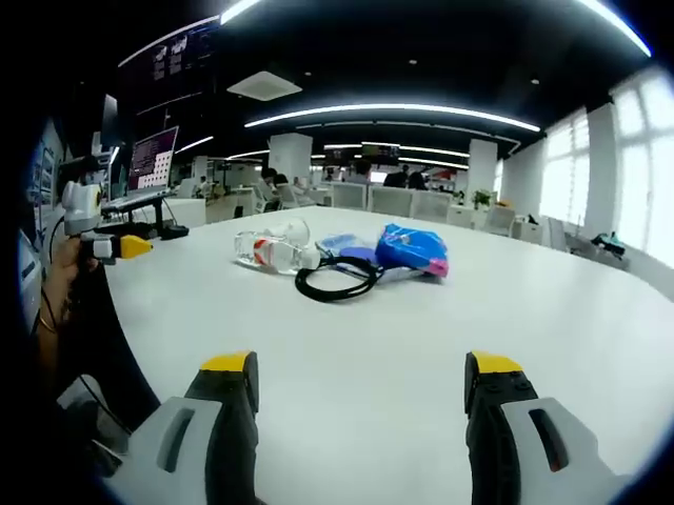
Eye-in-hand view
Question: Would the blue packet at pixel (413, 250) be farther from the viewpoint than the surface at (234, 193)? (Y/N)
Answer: N.

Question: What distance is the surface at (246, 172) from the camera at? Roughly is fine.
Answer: 5.3 m.

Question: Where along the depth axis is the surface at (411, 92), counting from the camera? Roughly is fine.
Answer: 3.1 m.

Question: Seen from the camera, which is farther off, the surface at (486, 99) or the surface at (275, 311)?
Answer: The surface at (486, 99).

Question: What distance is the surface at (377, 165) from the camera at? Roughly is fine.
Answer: 3.5 m.

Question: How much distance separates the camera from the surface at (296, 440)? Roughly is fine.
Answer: 0.1 m.

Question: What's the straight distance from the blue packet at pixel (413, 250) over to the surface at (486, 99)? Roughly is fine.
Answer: 4.2 m.

